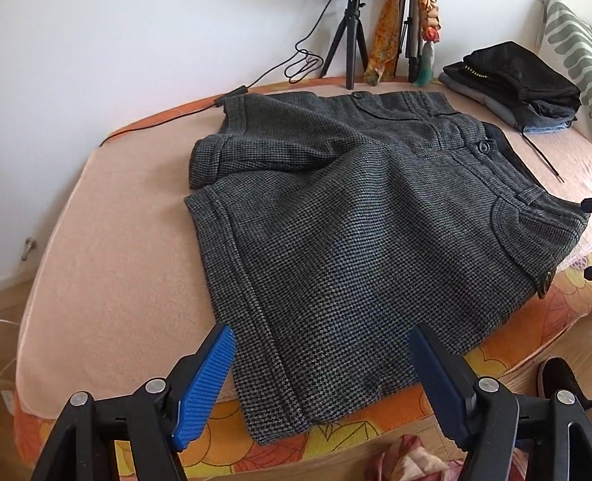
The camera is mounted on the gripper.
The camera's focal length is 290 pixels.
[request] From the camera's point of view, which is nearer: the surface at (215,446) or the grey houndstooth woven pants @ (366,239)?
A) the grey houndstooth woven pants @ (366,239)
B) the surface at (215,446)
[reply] B
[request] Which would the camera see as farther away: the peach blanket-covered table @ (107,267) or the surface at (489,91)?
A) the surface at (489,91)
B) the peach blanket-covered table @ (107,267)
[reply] A
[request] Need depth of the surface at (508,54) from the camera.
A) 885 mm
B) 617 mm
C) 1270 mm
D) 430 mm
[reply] D
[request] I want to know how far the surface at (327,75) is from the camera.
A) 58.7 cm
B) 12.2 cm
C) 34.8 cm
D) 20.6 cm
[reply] A
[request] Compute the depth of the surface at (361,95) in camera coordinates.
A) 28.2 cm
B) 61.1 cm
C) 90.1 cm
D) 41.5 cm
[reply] D
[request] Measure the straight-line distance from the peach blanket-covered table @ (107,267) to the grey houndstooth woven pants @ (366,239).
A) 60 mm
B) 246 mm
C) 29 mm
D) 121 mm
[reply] B
